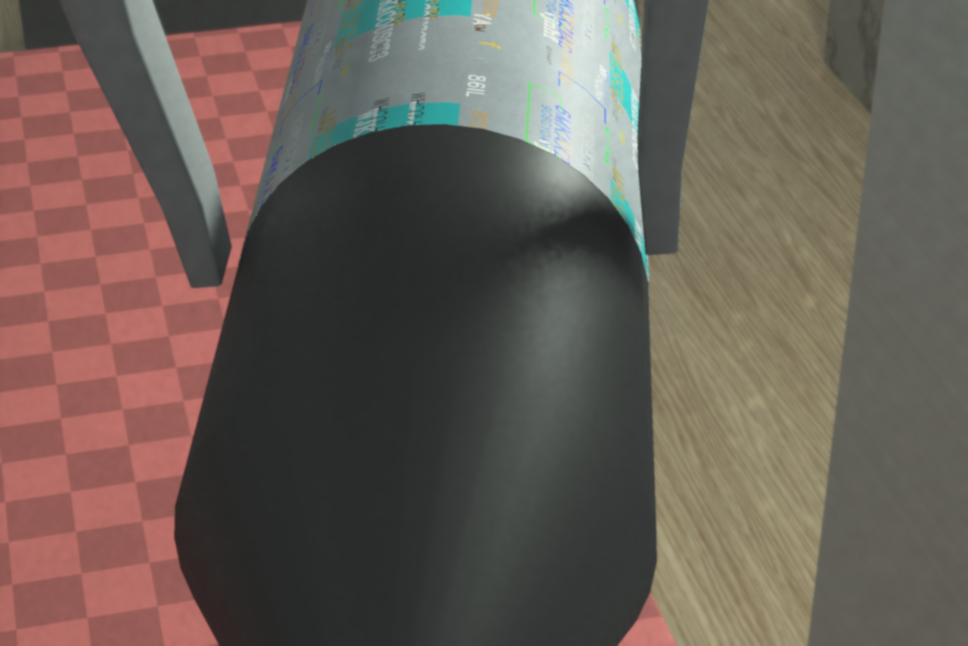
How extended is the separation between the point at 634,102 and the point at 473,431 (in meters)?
0.153

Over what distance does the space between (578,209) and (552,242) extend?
18mm

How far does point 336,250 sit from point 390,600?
3.06 inches

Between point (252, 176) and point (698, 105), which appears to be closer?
point (252, 176)

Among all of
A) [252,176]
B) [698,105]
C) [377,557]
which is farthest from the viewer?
[698,105]

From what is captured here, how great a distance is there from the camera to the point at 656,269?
93.84 inches

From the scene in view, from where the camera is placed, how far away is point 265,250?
38.6 centimetres

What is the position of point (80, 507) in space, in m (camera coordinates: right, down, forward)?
(-0.156, 0.072, 0.769)

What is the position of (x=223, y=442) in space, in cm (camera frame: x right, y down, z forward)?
(-4.5, 2.1, 34.3)

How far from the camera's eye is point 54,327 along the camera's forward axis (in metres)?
0.875

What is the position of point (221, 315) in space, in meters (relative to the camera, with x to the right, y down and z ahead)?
(-0.117, -0.003, 0.884)

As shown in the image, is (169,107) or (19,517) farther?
(19,517)

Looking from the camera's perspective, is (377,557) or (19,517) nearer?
(377,557)

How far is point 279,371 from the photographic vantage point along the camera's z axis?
0.342 meters

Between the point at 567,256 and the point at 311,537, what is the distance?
82 millimetres

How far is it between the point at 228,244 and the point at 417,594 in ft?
0.424

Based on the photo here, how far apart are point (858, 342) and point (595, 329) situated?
102.9 centimetres

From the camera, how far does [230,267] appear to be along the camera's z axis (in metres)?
0.918

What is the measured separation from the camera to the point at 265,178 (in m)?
0.425

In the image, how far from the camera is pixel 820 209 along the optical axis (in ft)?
8.213

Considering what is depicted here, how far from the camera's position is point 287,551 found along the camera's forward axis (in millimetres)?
326

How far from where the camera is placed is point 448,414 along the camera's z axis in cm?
33.0

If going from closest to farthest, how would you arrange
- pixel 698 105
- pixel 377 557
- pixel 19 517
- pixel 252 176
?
pixel 377 557 → pixel 19 517 → pixel 252 176 → pixel 698 105
